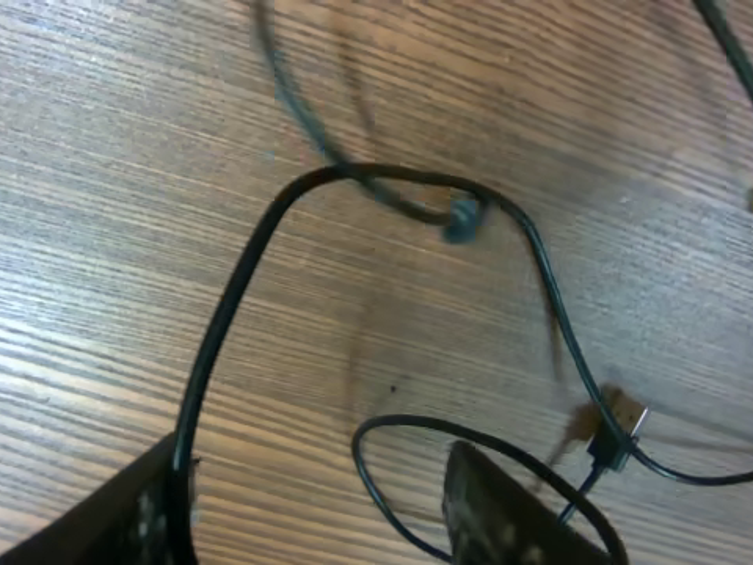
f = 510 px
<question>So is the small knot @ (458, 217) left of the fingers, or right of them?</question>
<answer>Right.</answer>
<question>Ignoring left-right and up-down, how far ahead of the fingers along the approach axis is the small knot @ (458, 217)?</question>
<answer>9.5 cm.</answer>
